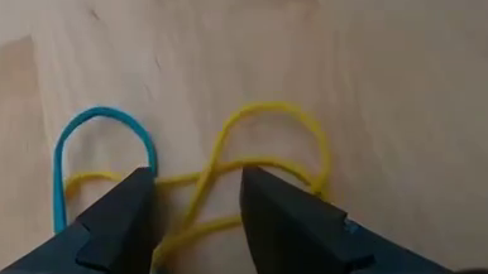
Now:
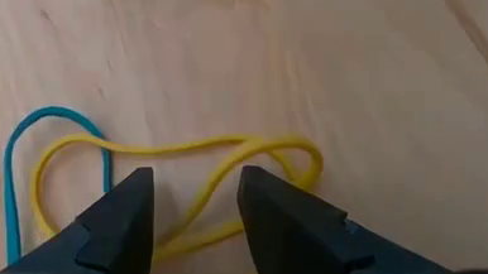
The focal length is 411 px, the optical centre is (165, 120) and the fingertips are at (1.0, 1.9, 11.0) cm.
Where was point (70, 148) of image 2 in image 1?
[119, 150]
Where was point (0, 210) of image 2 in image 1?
[48, 209]
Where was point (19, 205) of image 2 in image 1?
[68, 204]
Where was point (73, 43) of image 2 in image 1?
[122, 42]
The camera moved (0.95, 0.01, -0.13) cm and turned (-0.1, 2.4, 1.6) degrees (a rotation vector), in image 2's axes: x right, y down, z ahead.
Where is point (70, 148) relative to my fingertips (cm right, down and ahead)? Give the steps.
Match in image 1: (119, 150)
Lens distortion: small
Corrected for the turn = (119, 150) rotated by (0.1, -2.4, -1.6) degrees = (102, 151)
Parallax in x = 102 - 70 = 32 px
Pixels from centre = 102 - 165 = -63 px
Depth = (focal length * move right - pixels from centre * move ahead) / parallax = (411 * 0.95 - (-63) * (-0.13)) / 32 = (390.45 - 8.19) / 32 = 382.26 / 32 = 11.9 cm
Right of the camera = (x - centre x) * depth / focal length = (70 - 165) * 11.9 / 411 = -2.8 cm
Down from the camera = (y - centre y) * depth / focal length = (148 - 120) * 11.9 / 411 = 0.8 cm
Offset = (right, down, depth) - fingertips = (-2.8, 0.8, 11.9) - (1.0, 1.9, 11.0) = (-3.8, -1.1, 0.9) cm
Between the fingers? maybe
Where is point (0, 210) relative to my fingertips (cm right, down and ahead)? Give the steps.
Match in image 1: (48, 209)
Lens distortion: small
Corrected for the turn = (48, 209) rotated by (0.1, -2.4, -1.6) degrees = (32, 213)
Parallax in x = 32 - 0 = 32 px
Pixels from centre = 32 - 165 = -133 px
Depth = (focal length * move right - pixels from centre * move ahead) / parallax = (411 * 0.95 - (-133) * (-0.13)) / 32 = (390.45 - 17.29) / 32 = 373.16 / 32 = 11.7 cm
Right of the camera = (x - centre x) * depth / focal length = (0 - 165) * 11.7 / 411 = -4.7 cm
Down from the camera = (y - centre y) * depth / focal length = (210 - 120) * 11.7 / 411 = 2.6 cm
Offset = (right, down, depth) - fingertips = (-4.7, 2.6, 11.7) - (1.0, 1.9, 11.0) = (-5.7, 0.7, 0.7) cm
Between the fingers? no
